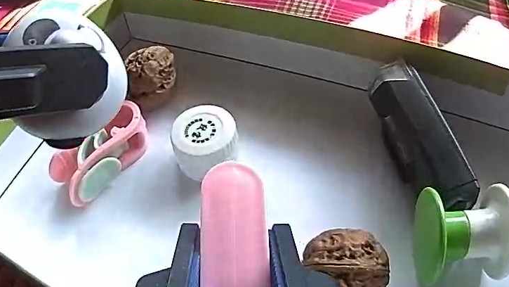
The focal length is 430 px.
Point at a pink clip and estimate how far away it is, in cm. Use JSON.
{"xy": [90, 167], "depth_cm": 16.9}
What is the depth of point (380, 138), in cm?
18.0
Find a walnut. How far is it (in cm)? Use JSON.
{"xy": [347, 255], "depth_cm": 12.5}
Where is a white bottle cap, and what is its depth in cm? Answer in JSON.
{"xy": [203, 135], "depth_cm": 16.9}
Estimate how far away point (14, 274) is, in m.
0.159
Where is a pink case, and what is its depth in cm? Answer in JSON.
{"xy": [234, 233], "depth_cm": 10.7}
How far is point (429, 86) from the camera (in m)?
0.178
